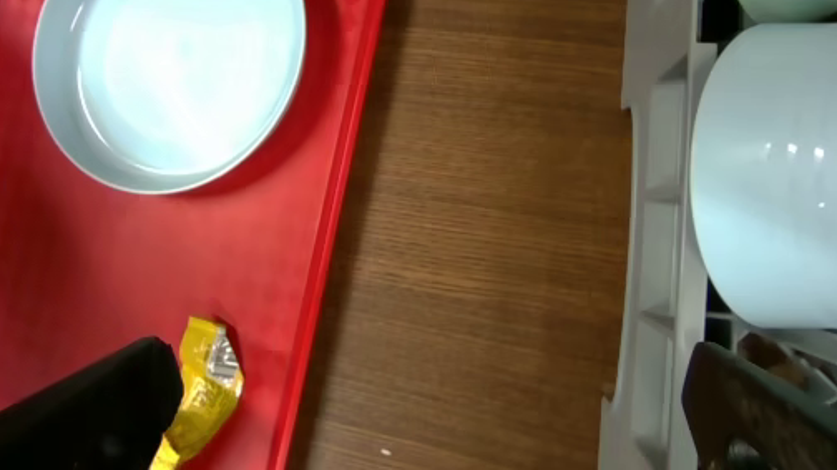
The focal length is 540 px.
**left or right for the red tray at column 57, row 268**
Left

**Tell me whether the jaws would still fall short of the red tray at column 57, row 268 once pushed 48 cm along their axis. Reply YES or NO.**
NO

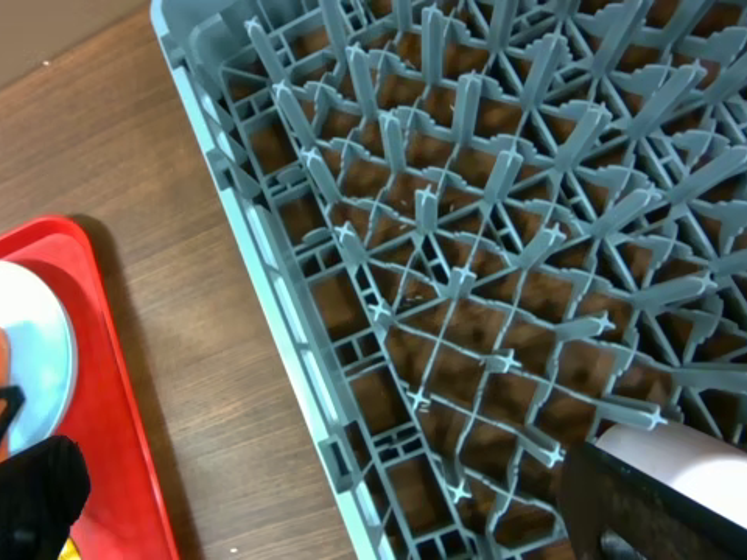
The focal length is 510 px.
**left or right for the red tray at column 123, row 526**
Left

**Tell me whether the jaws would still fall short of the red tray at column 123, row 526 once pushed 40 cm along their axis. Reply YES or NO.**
NO

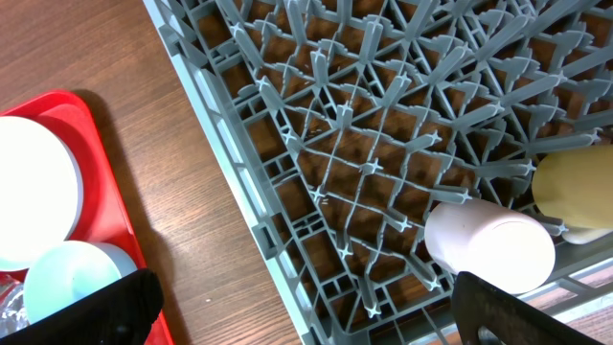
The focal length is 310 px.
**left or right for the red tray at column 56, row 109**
Left

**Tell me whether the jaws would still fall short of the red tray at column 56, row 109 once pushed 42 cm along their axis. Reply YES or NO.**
NO

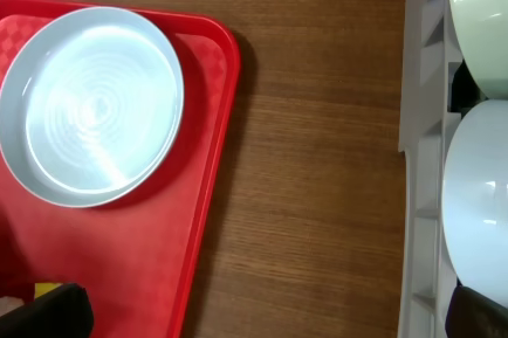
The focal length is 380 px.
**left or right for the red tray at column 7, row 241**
Left

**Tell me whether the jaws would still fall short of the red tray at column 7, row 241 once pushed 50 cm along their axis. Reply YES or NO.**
NO

